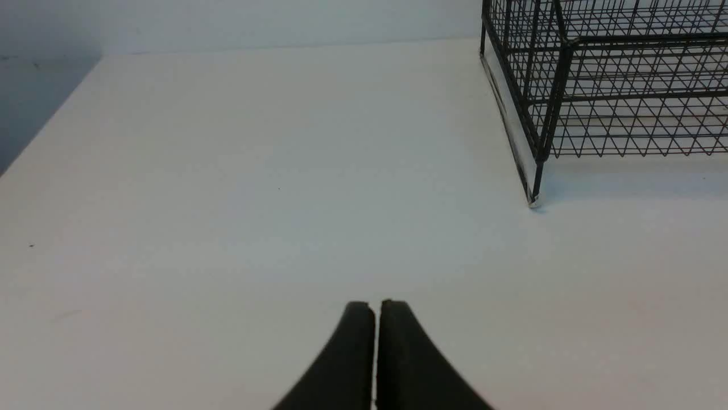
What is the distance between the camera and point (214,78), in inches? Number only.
21.9

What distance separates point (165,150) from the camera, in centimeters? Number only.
45.5

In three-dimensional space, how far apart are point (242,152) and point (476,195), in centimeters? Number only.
20.3

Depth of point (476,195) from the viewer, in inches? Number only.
15.1

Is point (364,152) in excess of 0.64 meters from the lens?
No

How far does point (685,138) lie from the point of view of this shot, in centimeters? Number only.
41.8

